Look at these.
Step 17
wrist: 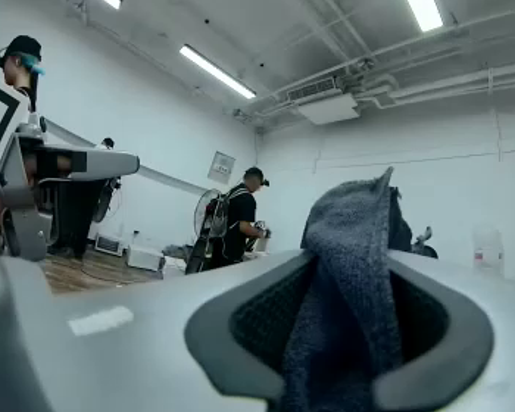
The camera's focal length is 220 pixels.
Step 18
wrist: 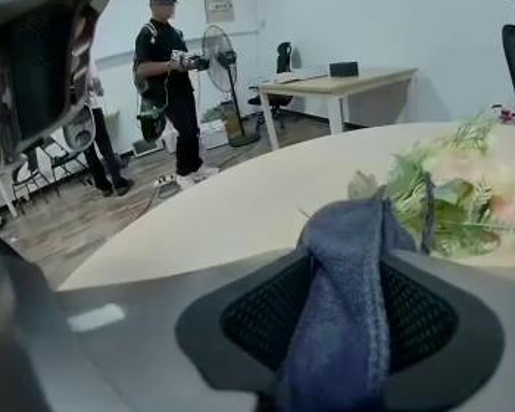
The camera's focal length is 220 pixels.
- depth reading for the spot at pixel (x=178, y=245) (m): 0.31
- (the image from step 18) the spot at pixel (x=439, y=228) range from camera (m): 0.16
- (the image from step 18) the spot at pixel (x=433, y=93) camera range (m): 1.23
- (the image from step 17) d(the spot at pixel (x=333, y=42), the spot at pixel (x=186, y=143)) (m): 3.12
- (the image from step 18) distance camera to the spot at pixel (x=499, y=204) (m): 0.12
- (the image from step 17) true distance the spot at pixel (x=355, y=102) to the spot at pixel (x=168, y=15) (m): 2.99
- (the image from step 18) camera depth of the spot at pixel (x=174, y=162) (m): 2.91
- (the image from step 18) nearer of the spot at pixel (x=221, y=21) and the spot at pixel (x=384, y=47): spot at pixel (x=384, y=47)
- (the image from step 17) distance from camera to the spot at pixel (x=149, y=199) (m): 3.98
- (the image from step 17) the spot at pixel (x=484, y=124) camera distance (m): 1.43
